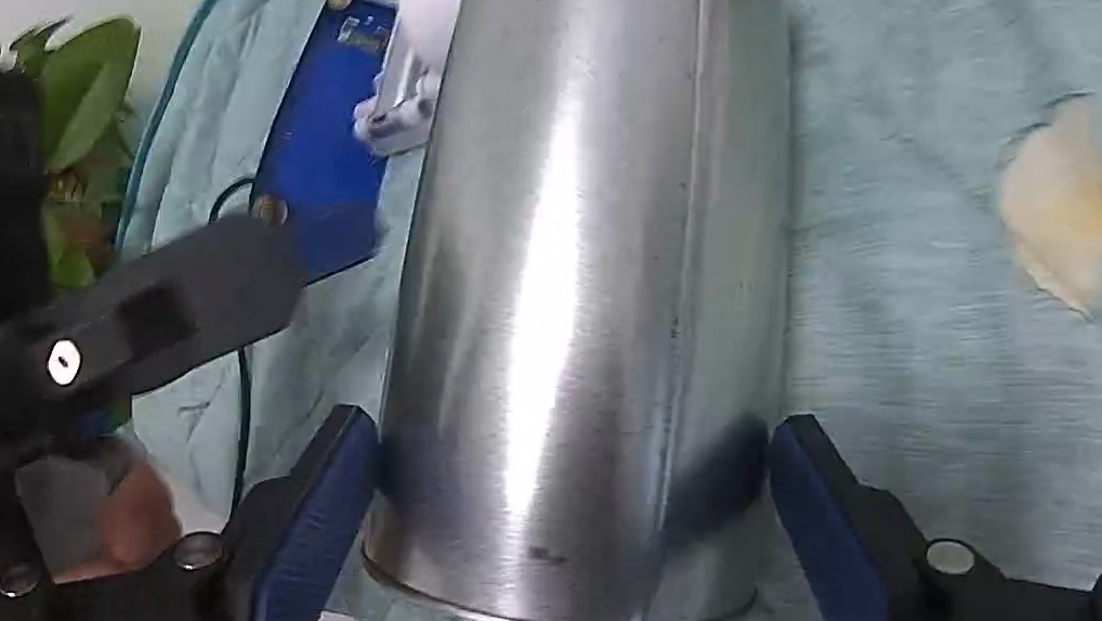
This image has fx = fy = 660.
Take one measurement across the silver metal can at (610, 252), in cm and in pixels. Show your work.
True size: about 7.2 cm
Endpoints: (413, 227), (784, 275)
Size in the image = sqrt((784 - 413)^2 + (275 - 227)^2) = 374 px
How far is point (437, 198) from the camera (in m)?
0.124
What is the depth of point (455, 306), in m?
0.113
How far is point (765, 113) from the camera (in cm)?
12.5
